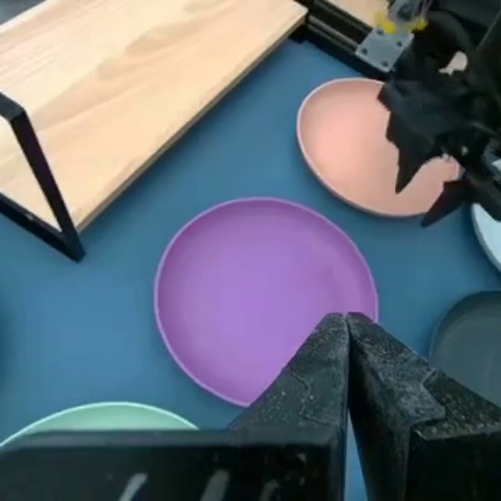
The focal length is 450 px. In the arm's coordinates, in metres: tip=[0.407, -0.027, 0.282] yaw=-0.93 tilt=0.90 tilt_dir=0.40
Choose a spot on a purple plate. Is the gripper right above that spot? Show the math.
Purple plate: pixel (265, 269)
Spot straight below the gripper: (216, 453)
Error right in the image ≈ 0.028 m
Error up in the image ≈ 0.159 m
Image right, in the arm's axes = (cos(yaw), sin(yaw)) = (cos(-0.93), sin(-0.93)) = (0.598, -0.802)
Image up, in the arm's axes = (-sin(yaw), cos(yaw)) = (0.802, 0.598)
Move = error right × image right + error up × image up = 0.028 × (0.598, -0.802) + 0.159 × (0.802, 0.598) = (0.144, 0.073) m
Goal = tip + move = (0.407, -0.027) + (0.144, 0.073) = (0.551, 0.046) m
Distance to move = √(0.144² + 0.073²) = 0.161 m
Lined up (within 0.02 m)? 0.161 ≥ 0.02, so no
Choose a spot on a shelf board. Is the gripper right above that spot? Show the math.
Shelf board: pixel (116, 68)
Spot straight below the gripper: (216, 453)
Error right in the image ≈ -0.137 m
Error up in the image ≈ 0.332 m
Image right, in the arm's axes = (cos(yaw), sin(yaw)) = (cos(-0.93), sin(-0.93)) = (0.598, -0.802)
Image up, in the arm's axes = (-sin(yaw), cos(yaw)) = (0.802, 0.598)
Move = error right × image right + error up × image up = -0.137 × (0.598, -0.802) + 0.332 × (0.802, 0.598) = (0.184, 0.308) m
Goal = tip + move = (0.407, -0.027) + (0.184, 0.308) = (0.591, 0.281) m
Distance to move = √(0.184² + 0.308²) = 0.359 m
Lined up (within 0.02 m)? 0.359 ≥ 0.02, so no
